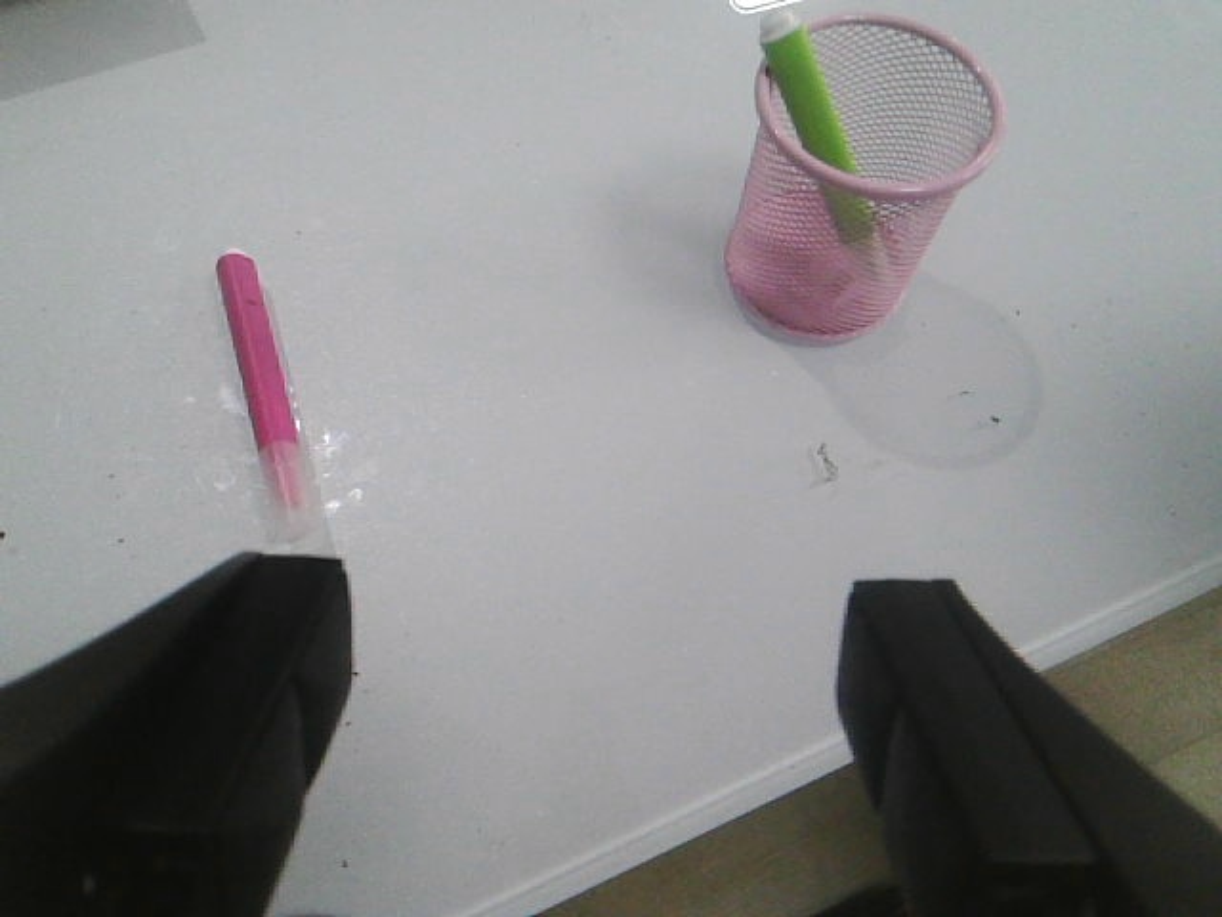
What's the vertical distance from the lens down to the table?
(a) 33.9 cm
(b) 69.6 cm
(a) 33.9 cm

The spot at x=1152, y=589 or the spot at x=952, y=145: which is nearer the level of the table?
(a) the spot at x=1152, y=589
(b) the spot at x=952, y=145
(a) the spot at x=1152, y=589

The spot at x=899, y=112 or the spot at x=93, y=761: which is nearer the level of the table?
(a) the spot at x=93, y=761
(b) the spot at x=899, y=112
(b) the spot at x=899, y=112

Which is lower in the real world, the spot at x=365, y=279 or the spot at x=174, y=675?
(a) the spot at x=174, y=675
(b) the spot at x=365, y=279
(b) the spot at x=365, y=279

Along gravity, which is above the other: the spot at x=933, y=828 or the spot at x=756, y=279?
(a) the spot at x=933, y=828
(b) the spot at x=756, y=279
(a) the spot at x=933, y=828

